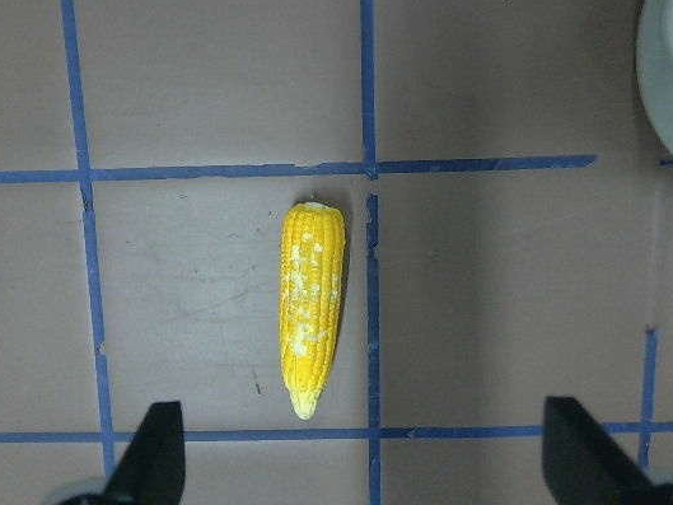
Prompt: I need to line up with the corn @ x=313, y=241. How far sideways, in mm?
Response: Approximately 12 millimeters to the left.

